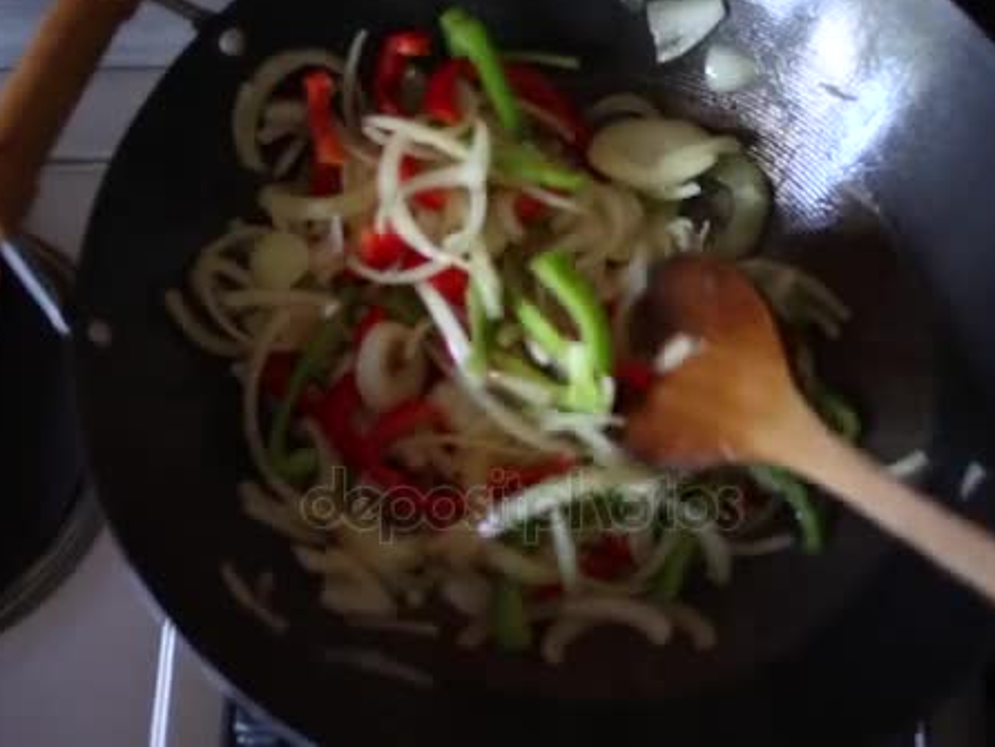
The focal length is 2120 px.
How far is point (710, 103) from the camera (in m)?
0.694
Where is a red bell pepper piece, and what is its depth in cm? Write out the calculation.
Pixel: (322, 117)
Edge pixels: (315, 70), (331, 163)
Span in pixels = √((331 − 315)² + (163 − 70)²) = 94 px
Physical span ≈ 2.9 cm
Depth = focal length × physical span ÷ span in pixels = 2120 × 2.9 ÷ 94 = 65.4 cm
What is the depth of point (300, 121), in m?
0.661
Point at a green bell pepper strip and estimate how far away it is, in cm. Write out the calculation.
Pixel: (587, 326)
Edge pixels: (545, 253), (596, 411)
Span in pixels = √((596 − 545)² + (411 − 253)²) = 166 px
Physical span ≈ 5.0 cm
Depth = focal length × physical span ÷ span in pixels = 2120 × 5.0 ÷ 166 = 63.9 cm
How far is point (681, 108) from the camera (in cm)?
69.4
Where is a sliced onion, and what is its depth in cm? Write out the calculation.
Pixel: (565, 496)
Edge pixels: (476, 527), (659, 478)
Span in pixels = √((659 − 476)² + (527 − 478)²) = 189 px
Physical span ≈ 5.6 cm
Depth = focal length × physical span ÷ span in pixels = 2120 × 5.6 ÷ 189 = 62.8 cm
